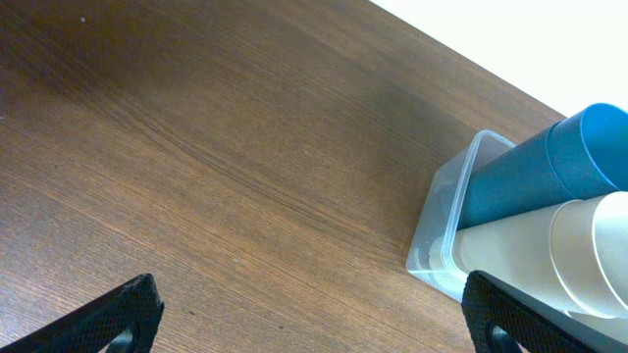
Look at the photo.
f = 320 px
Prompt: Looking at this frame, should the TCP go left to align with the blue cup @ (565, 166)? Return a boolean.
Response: False

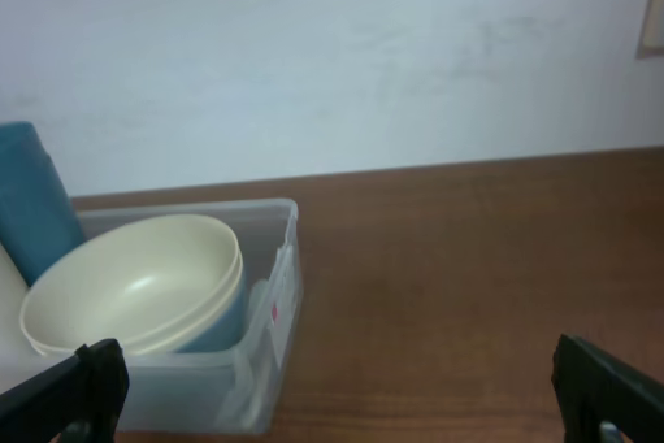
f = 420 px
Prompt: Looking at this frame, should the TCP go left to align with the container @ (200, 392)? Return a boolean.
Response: True

